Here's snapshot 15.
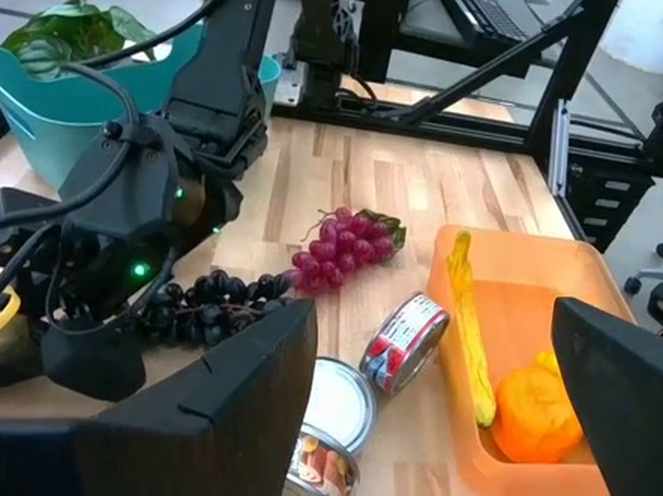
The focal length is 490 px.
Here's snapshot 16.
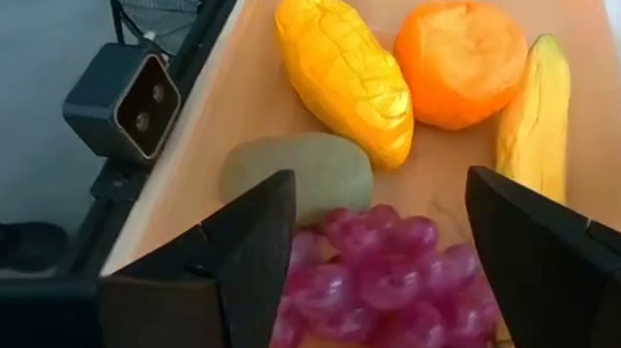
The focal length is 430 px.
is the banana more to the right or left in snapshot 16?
Right

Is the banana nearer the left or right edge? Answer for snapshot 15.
Right

